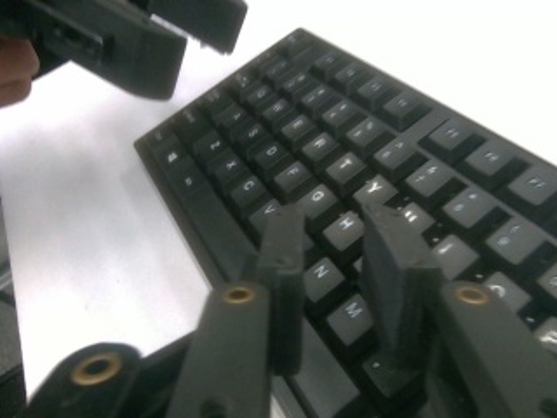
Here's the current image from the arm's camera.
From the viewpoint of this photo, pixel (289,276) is 2.8 inches away.
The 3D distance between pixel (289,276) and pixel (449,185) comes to 3.7 inches.
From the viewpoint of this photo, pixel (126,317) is 7.0 inches away.
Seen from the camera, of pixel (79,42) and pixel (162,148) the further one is pixel (162,148).
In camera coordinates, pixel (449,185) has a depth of 5.4 inches.
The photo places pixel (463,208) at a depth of 5.1 inches.
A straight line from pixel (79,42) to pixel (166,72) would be 1.4 inches long.
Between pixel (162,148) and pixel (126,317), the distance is 3.5 inches.
